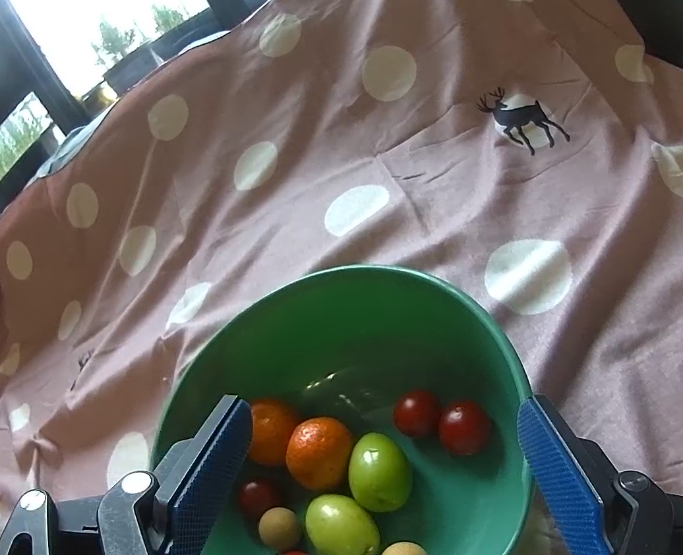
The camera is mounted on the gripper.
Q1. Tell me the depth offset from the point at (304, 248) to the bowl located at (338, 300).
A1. -5.8 inches

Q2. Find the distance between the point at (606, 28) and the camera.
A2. 13.4 inches

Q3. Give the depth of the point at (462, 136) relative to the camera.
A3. 15.6 inches

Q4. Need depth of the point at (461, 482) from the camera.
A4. 7.5 inches

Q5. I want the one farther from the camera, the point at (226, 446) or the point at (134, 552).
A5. the point at (226, 446)

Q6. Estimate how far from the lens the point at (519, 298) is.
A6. 10.0 inches

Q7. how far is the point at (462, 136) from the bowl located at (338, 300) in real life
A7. 10.2 inches

